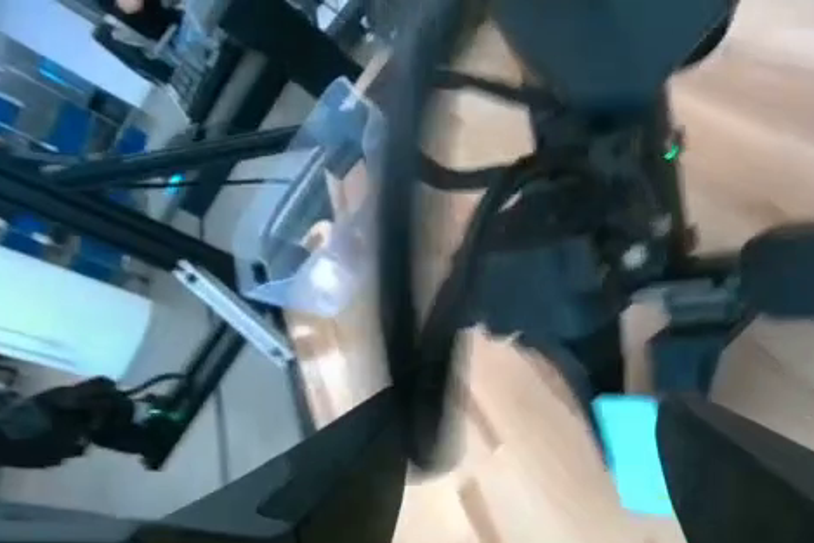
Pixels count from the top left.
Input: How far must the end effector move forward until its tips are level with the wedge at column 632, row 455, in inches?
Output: 5 in
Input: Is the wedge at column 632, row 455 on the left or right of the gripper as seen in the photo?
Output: right
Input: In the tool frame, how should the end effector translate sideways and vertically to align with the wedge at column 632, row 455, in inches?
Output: 2 in right, 4 in down
